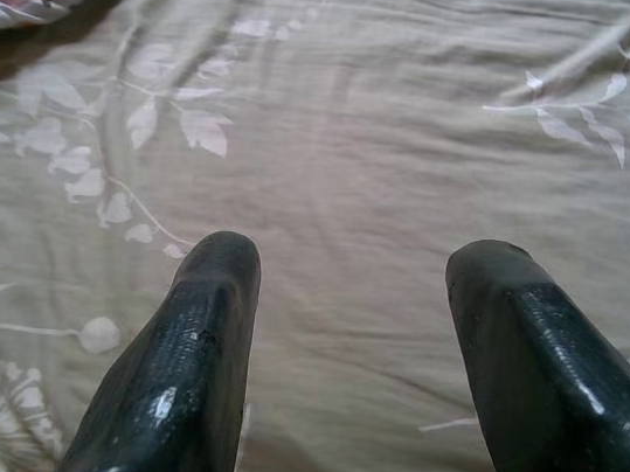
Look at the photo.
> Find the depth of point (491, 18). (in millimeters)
376 mm
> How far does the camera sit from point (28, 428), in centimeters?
26.4 cm
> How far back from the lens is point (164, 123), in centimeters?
32.6 cm
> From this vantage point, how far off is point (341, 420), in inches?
10.7 in
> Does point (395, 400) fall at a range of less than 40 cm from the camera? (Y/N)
Y
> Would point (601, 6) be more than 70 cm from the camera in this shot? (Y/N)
N
